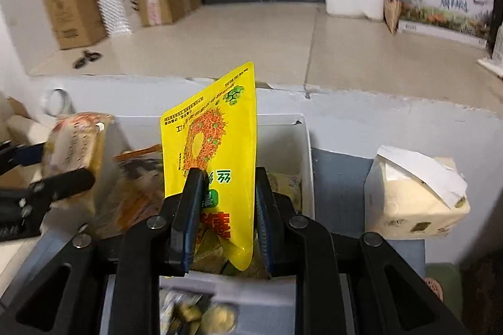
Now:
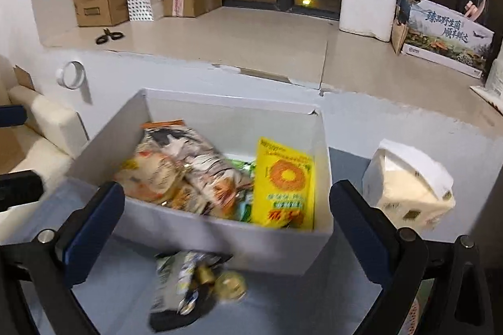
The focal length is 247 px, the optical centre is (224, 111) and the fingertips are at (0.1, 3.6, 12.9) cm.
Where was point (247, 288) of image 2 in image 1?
[238, 319]
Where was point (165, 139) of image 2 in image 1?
[136, 172]
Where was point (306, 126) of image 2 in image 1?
[290, 138]
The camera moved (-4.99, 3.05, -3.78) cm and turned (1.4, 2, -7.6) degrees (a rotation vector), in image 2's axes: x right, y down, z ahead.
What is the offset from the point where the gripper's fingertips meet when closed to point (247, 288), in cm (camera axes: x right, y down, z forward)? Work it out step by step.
Same point in image 1: (238, 319)
Lens distortion: too large to triangulate
Depth by eye ~ 23.6 cm
Right of the camera ~ 2.7 cm
Down from the camera ~ 20.9 cm
Offset = (right, down, depth) - fingertips = (2.7, 20.9, 23.6) - (0.1, 3.6, 12.9) = (2.6, 17.3, 10.7) cm
Between the fingers? no
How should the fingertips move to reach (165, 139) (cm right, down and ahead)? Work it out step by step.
Same point in image 1: (136, 172)
Lens distortion: too large to triangulate
Depth by eye ~ 32.9 cm
Right of the camera ~ -8.1 cm
Down from the camera ~ 3.7 cm
Offset = (right, down, depth) - fingertips = (-8.1, 3.7, 32.9) - (0.1, 3.6, 12.9) = (-8.2, 0.1, 20.0) cm
Between the fingers? no
